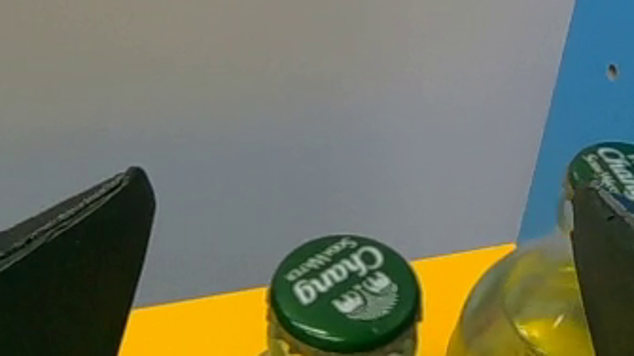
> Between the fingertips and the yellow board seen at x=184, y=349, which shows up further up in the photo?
The fingertips are further up in the photo.
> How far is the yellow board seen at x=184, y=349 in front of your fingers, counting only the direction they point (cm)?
I'd say 3.7 cm.
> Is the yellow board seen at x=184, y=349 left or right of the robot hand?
For the yellow board seen at x=184, y=349, it's left.
